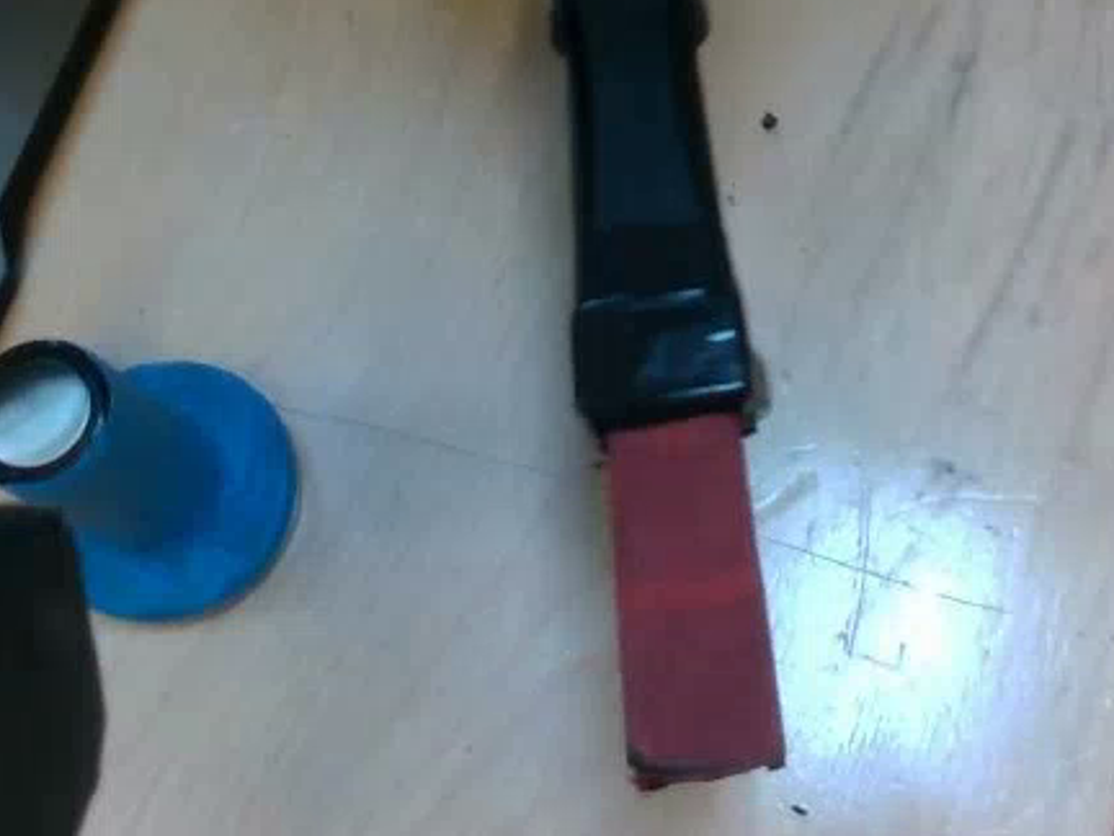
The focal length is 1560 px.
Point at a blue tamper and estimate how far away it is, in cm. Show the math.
Location: (166, 463)
Edges: (104, 611), (144, 364)
Span in the image = √((144 − 104)² + (611 − 364)²) = 250 px
Real span ≈ 4.8 cm
Distance = focal length × real span ÷ span in the image = 1560 × 4.8 ÷ 250 = 30.0 cm
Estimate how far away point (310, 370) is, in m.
0.323
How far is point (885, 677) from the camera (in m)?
0.296
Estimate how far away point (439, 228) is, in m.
0.333
